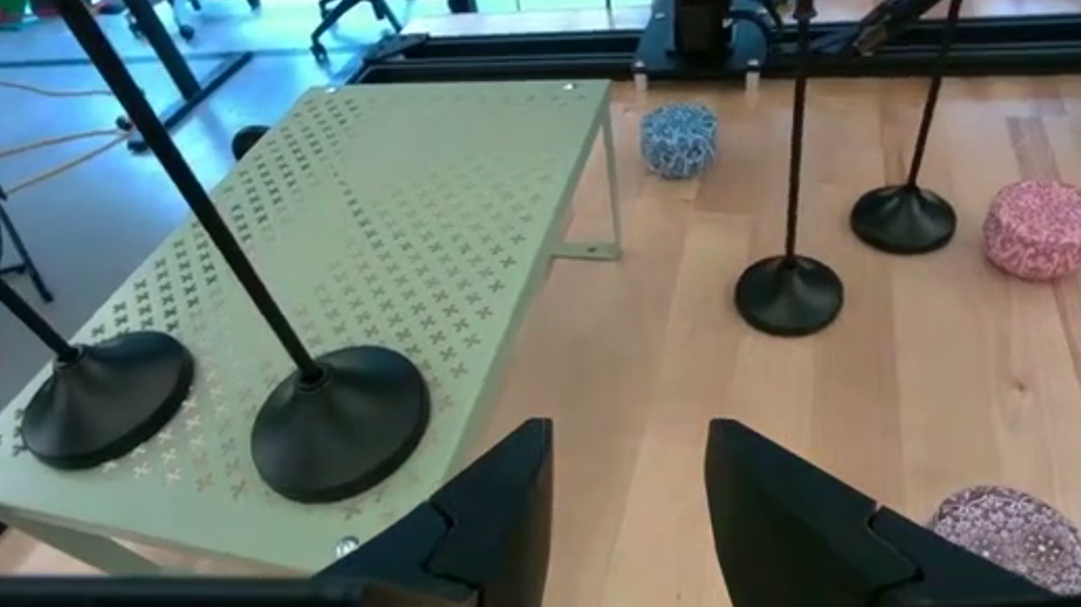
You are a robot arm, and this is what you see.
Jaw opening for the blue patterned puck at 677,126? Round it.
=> 0.06m
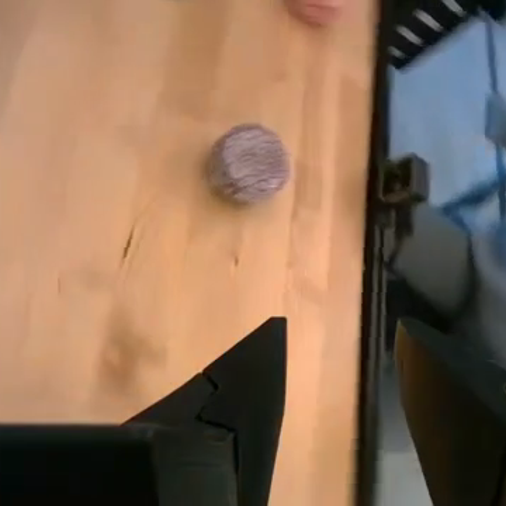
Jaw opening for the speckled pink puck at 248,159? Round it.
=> 0.07m
